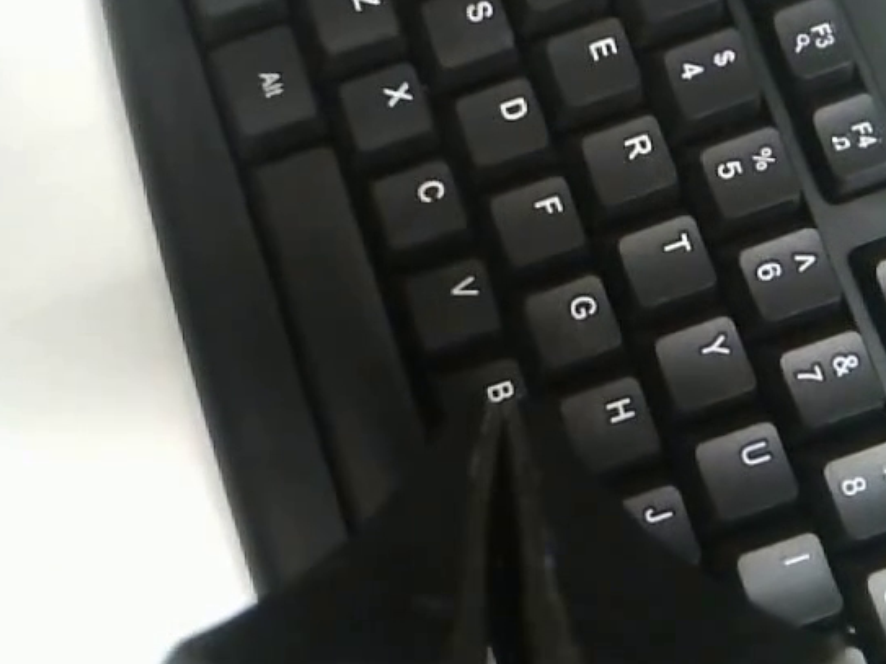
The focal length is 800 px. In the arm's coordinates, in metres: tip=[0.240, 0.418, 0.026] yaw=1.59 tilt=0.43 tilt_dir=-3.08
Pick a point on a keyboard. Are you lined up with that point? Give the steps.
Keyboard: at (629, 168)
Going straight down, the gripper lands at: (500, 481)
Gap right in the image ≈ 0.021 m
Gap up in the image ≈ 0.055 m
Image right, in the arm's axes = (cos(yaw), sin(yaw)) = (cos(1.59), sin(1.59)) = (-0.019, 1.000)
Image up, in the arm's axes = (-sin(yaw), cos(yaw)) = (-1.000, -0.019)
Move = gap right × image right + gap up × image up = 0.021 × (-0.019, 1.000) + 0.055 × (-1.000, -0.019) = (-0.055, 0.020) m
Target = tip + move = (0.240, 0.418) + (-0.055, 0.020) = (0.185, 0.438) m
Length of the move = √((-0.055)² + 0.020²) = 0.059 m
Lined up (within 0.02 m)? 0.059 ≥ 0.02, so no
